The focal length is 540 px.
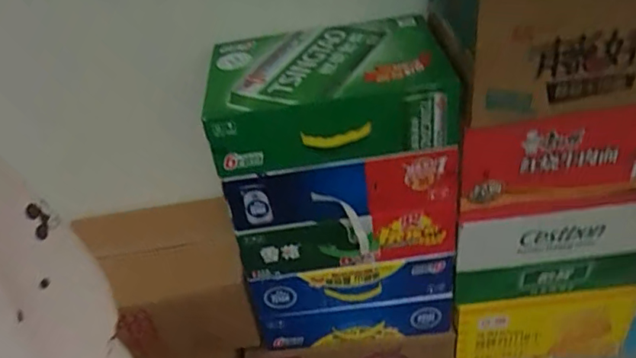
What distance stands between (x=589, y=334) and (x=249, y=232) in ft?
2.73

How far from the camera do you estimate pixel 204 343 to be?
3.847 ft

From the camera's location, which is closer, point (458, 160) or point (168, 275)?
point (458, 160)

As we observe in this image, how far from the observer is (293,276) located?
1.04 meters

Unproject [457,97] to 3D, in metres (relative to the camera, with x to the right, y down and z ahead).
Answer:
(0.213, -0.125, 0.830)

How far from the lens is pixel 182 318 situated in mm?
1131

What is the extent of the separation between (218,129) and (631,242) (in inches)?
33.54

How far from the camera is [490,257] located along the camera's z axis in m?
1.07

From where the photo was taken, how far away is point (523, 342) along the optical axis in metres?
1.24

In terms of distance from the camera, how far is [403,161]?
3.018 ft

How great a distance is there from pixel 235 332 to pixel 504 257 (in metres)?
0.58

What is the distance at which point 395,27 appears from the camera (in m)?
1.00

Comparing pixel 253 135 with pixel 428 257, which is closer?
pixel 253 135

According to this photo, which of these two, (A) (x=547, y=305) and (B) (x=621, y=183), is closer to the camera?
(B) (x=621, y=183)

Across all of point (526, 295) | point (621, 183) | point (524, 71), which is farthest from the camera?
point (526, 295)

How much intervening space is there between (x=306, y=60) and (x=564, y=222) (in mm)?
585

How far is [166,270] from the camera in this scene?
1.09m

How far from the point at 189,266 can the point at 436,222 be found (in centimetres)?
48.9

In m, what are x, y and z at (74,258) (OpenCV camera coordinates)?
(-0.153, 0.050, 0.337)

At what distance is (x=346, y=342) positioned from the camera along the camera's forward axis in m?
1.18

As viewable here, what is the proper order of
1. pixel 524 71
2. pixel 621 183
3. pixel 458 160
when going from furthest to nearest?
pixel 621 183
pixel 458 160
pixel 524 71

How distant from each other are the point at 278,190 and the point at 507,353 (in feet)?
2.35

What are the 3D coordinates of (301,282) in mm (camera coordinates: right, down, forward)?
(-32, 201, 1054)
